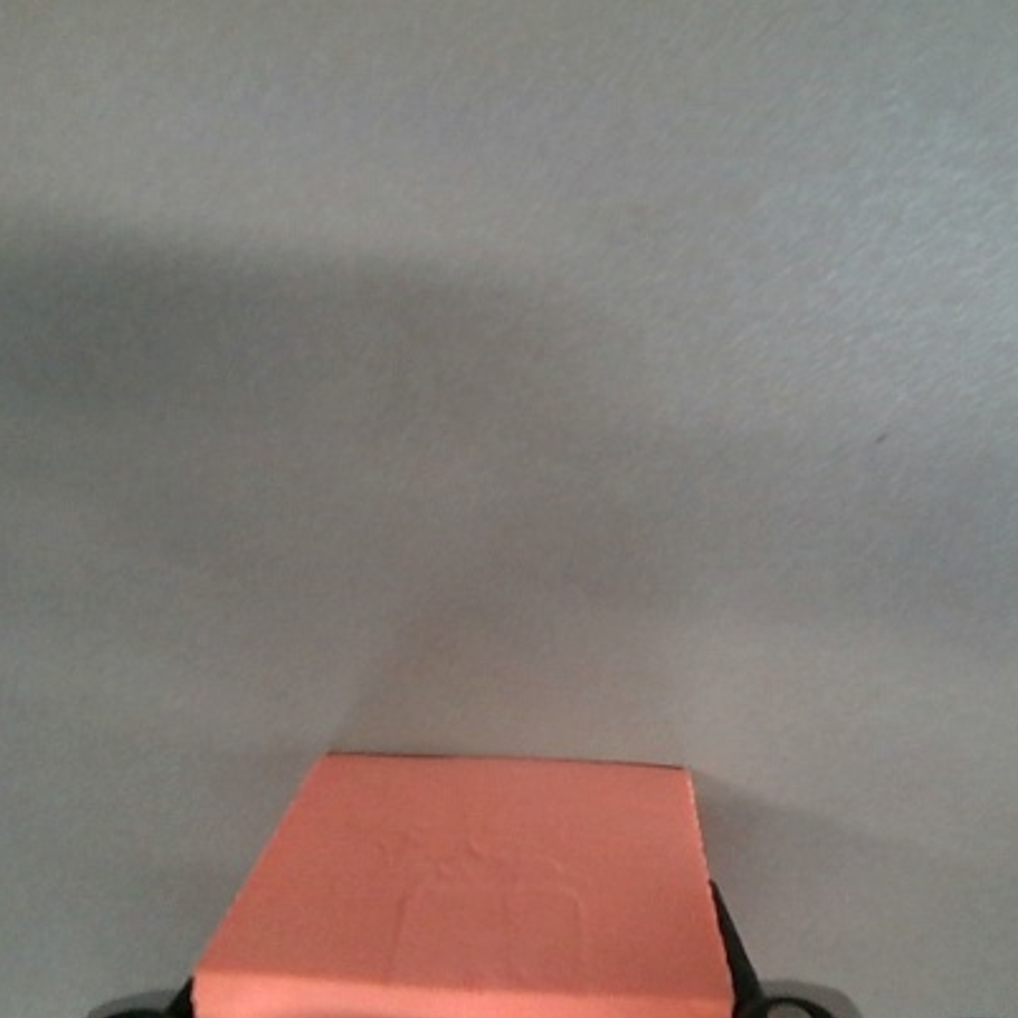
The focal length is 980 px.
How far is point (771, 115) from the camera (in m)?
0.140
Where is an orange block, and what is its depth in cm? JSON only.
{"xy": [462, 968], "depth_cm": 11.8}
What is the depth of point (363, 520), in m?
0.155
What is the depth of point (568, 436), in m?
0.151
